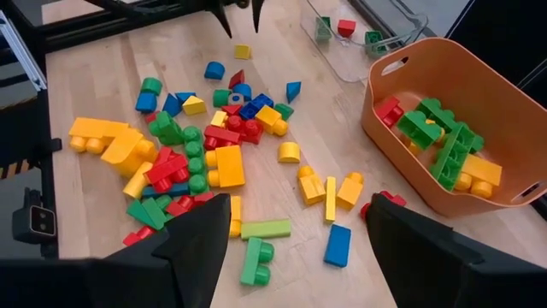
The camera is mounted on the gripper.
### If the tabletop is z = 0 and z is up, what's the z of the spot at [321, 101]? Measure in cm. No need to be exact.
0cm.

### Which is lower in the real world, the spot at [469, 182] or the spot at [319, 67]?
The spot at [319, 67].

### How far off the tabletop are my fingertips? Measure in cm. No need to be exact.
34cm.

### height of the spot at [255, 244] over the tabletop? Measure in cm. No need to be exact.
3cm.

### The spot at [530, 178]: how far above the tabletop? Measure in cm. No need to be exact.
5cm.

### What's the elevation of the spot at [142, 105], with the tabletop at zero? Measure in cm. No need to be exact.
2cm.

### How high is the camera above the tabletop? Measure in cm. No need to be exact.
44cm.

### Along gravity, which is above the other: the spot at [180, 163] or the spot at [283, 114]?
The spot at [180, 163].

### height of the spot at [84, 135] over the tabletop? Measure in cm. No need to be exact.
3cm.

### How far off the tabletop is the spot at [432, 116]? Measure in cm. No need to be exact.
3cm.

